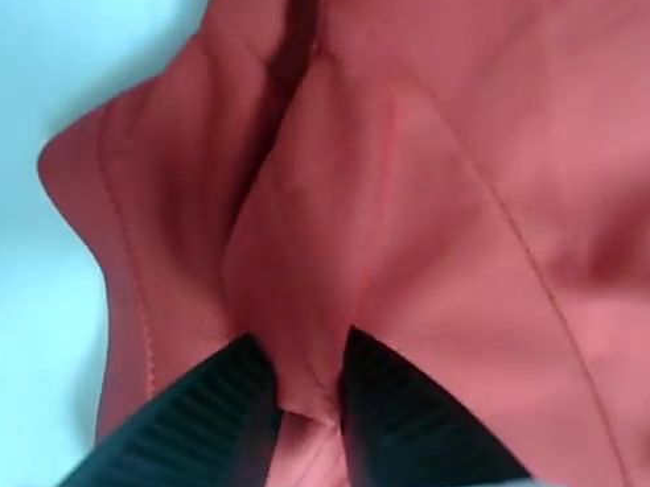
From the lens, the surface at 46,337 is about 14.4 cm away.
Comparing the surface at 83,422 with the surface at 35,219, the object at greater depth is the surface at 83,422.
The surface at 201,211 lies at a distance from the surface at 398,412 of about 5.8 cm.
